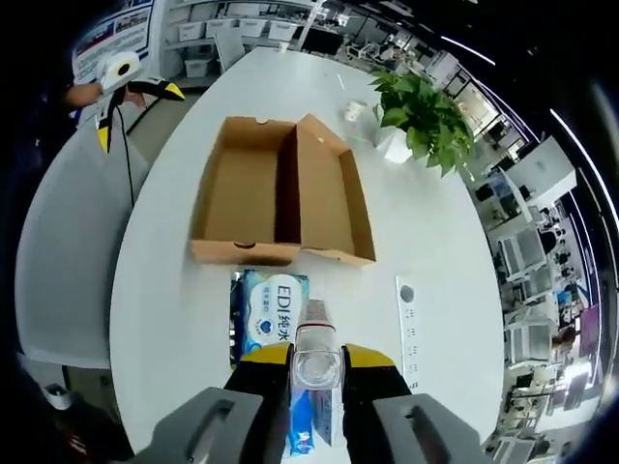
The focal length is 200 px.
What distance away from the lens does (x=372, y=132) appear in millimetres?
639

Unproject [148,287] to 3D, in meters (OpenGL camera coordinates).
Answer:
(-0.283, -0.062, -0.249)

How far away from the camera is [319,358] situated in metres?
0.095

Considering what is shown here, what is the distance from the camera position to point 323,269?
37.2 centimetres

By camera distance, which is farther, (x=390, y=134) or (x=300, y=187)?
(x=390, y=134)

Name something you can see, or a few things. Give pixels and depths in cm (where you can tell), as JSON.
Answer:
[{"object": "cardboard shoe box", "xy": [324, 198], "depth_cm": 36.6}, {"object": "clear plastic-wrapped pack", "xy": [316, 362]}, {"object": "blue-and-white tissue pack", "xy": [268, 319], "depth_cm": 24.4}, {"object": "white table", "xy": [435, 251], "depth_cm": 50.7}, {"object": "potted plant", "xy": [421, 116], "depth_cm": 40.4}]

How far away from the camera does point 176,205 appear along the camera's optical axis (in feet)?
1.036

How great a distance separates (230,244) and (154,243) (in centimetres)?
18.3

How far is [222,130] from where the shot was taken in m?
0.323

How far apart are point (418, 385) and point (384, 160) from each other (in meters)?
0.633

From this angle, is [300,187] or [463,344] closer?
[300,187]

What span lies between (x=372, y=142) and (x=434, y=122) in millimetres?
246

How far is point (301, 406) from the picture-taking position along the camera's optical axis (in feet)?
0.733

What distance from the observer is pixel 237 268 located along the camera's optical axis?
1.046 ft

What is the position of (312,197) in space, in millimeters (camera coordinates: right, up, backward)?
(-9, 87, -332)

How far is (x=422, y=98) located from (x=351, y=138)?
26.4 cm

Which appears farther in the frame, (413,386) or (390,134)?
(390,134)

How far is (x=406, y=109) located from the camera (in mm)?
392
